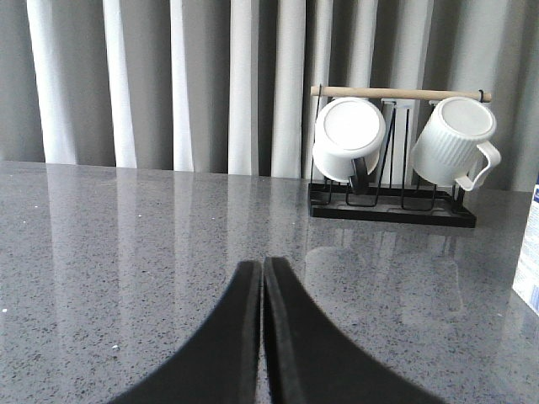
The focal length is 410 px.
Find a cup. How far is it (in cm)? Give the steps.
Location: (453, 142)
Edges: (439, 185), (483, 105)
Size in the image = sqrt((483 - 439)**2 + (185 - 105)**2) = 91 px
True size ~ 11.6 cm
Distance = focal length * true size / size in the image = 410 * 11.6 / 91 = 52.3 cm
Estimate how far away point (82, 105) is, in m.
0.81
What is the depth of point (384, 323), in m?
0.35
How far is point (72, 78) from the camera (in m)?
0.79
